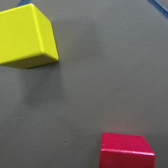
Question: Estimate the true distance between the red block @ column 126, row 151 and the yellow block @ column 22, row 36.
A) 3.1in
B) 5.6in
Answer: B

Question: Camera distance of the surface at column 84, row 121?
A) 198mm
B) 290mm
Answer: A

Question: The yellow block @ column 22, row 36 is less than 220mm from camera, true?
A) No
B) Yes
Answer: B

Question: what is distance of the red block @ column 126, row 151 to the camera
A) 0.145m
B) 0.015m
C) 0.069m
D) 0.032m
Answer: A

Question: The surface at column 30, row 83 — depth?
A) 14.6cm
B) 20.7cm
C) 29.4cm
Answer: B

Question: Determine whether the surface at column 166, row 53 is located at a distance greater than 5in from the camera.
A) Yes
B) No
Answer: A

